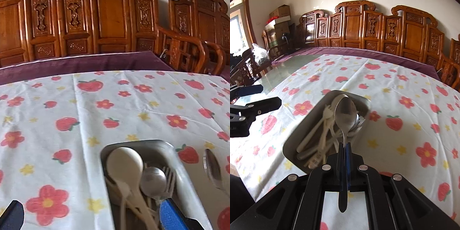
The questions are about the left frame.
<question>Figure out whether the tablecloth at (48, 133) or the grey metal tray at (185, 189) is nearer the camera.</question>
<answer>grey metal tray</answer>
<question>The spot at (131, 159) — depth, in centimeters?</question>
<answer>27.9</answer>
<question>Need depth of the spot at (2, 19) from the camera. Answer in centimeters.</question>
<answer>97.3</answer>
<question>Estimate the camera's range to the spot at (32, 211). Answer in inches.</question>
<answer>8.9</answer>
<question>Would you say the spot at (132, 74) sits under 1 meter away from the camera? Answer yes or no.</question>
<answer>Yes.</answer>
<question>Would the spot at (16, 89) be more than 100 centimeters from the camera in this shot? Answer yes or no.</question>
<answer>No.</answer>
